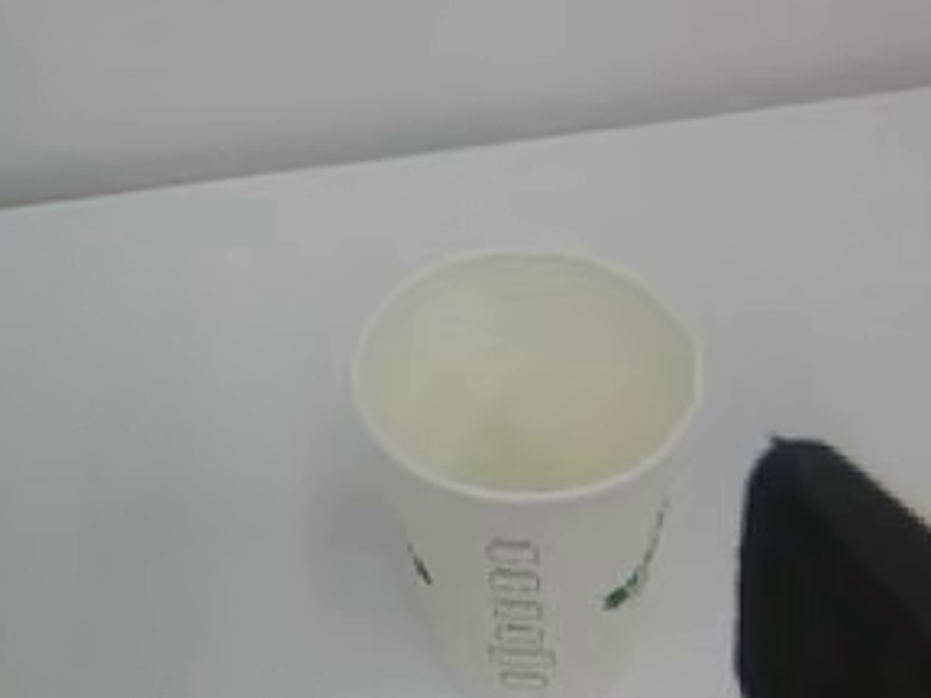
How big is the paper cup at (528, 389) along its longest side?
0.123m.
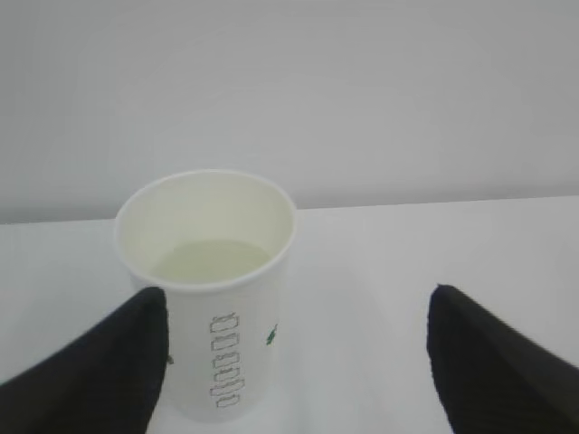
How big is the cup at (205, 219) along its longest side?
0.129m.
